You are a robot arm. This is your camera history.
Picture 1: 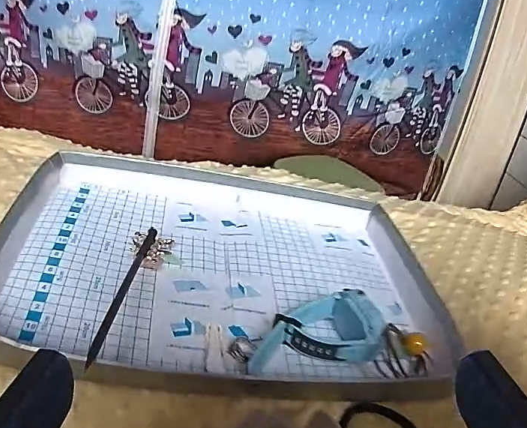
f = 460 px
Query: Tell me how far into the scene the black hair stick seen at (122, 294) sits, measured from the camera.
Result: 29.6 cm
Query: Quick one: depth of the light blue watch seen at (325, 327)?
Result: 33.6 cm
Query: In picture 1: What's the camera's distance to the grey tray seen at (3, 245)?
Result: 31.0 cm
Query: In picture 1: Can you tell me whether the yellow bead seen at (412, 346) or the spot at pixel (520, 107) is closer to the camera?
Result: the yellow bead seen at (412, 346)
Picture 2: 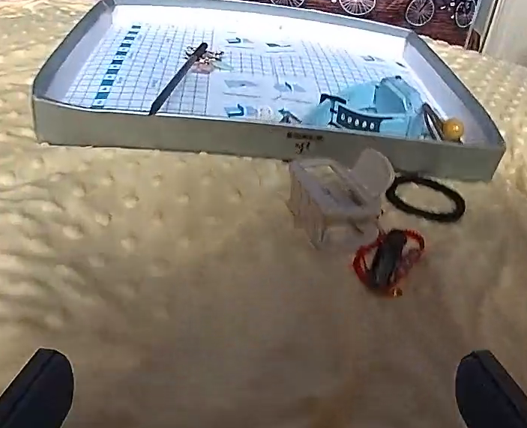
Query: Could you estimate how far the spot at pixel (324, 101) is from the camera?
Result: 34.2 cm
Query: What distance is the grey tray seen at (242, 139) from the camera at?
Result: 29.6 cm
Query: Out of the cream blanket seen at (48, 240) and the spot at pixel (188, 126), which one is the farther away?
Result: the spot at pixel (188, 126)
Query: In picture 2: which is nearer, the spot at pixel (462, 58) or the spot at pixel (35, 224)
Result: the spot at pixel (35, 224)
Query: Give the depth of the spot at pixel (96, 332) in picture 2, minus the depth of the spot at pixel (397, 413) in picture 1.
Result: -11.5 cm
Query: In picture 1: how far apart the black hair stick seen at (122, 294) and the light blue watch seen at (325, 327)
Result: 15.0 cm
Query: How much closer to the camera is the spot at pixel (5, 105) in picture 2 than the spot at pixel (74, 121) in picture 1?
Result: 73.1 cm
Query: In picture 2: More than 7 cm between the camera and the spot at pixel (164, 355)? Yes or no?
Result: yes
